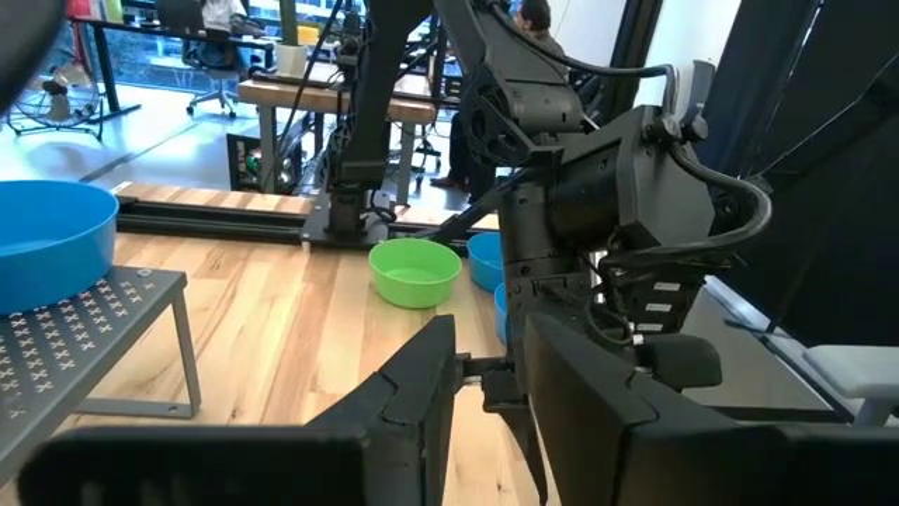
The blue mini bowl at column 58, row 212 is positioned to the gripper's left.
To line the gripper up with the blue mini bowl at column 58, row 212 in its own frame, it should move 0.300 m left and 0.027 m down.
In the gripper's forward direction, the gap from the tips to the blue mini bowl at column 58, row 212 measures 0.223 m.
